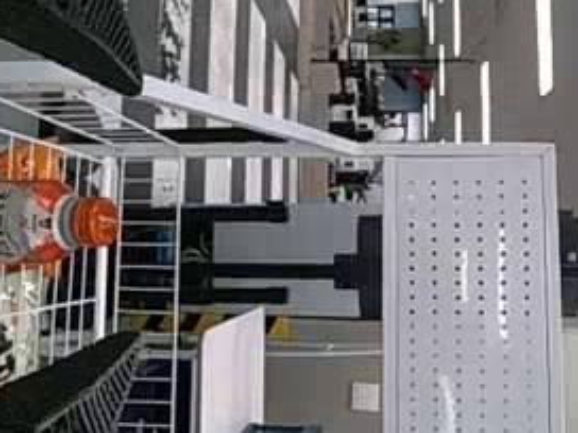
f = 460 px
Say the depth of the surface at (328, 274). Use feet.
4.6
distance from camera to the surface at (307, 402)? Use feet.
7.0
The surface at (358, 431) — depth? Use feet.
6.8
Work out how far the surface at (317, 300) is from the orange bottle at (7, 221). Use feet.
6.2
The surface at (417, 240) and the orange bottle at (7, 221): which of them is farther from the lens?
surface at (417, 240)
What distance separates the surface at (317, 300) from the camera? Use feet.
7.0
